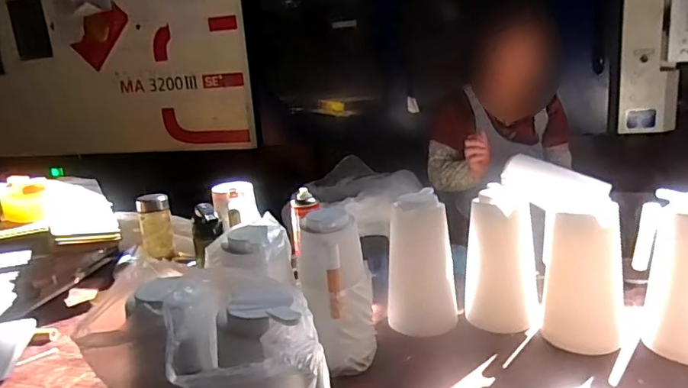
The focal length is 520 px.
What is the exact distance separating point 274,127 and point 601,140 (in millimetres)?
1418

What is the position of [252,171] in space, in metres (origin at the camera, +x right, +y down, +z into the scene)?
(-0.417, -0.102, 2.355)

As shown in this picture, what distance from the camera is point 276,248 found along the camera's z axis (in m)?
0.760

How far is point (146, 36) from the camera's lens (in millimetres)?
2341

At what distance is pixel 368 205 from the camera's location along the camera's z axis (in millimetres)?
1388

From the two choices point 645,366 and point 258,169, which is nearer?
point 645,366

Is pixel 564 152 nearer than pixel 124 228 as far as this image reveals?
No

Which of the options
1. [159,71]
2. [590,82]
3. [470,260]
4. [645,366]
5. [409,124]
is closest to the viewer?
[645,366]

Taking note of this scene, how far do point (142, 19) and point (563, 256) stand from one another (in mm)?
2156

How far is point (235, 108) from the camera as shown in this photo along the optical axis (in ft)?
7.552

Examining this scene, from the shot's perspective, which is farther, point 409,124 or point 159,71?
point 409,124

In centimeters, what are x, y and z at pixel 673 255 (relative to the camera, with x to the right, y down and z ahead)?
(51.9, 9.7, 81.7)

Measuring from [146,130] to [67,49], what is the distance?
54.0cm

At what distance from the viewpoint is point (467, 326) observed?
93.7 centimetres

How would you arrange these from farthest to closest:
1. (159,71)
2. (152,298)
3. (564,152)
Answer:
1. (159,71)
2. (564,152)
3. (152,298)

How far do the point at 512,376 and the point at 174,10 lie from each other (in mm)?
2118

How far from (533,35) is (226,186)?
3.177 feet

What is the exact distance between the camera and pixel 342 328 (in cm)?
81.0

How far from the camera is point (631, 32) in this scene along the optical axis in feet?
6.622

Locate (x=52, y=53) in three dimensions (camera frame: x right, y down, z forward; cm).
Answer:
(-138.5, -66.8, 246.5)

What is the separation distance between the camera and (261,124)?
7.664 feet

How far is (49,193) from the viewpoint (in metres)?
1.252

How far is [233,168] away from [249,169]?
7.4 cm
